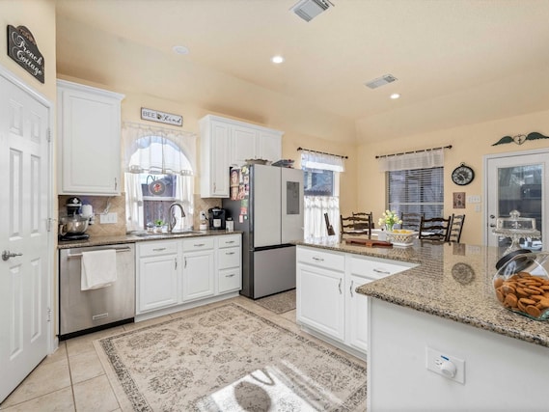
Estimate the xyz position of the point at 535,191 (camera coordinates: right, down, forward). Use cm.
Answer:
(406, -23, 429)

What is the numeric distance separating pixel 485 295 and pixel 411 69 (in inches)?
137

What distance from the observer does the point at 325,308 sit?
8.30ft

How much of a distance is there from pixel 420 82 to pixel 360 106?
3.95 ft

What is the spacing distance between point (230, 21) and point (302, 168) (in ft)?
10.3

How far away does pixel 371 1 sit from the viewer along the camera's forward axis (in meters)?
2.43

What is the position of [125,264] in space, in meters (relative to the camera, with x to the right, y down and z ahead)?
(-1.55, 0.62, 3.06)

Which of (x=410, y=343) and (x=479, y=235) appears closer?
(x=410, y=343)

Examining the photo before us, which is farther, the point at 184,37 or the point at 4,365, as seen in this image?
the point at 184,37

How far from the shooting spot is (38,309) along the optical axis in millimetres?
2333

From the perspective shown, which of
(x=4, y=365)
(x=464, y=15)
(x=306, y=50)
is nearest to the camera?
(x=4, y=365)

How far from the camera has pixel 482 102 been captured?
4398 millimetres

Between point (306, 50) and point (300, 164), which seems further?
point (300, 164)

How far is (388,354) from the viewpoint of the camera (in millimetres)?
1183

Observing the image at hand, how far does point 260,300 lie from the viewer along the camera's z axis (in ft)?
12.5

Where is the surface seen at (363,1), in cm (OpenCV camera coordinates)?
(77, -177, 244)

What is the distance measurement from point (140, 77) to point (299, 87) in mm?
2151

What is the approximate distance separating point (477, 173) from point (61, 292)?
6009mm

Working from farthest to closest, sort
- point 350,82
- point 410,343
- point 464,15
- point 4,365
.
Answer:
point 350,82, point 464,15, point 4,365, point 410,343

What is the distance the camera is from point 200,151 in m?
4.25

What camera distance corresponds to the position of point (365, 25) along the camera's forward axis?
109 inches

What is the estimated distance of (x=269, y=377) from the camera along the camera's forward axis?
211 centimetres

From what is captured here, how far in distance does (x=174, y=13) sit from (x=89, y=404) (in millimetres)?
3142
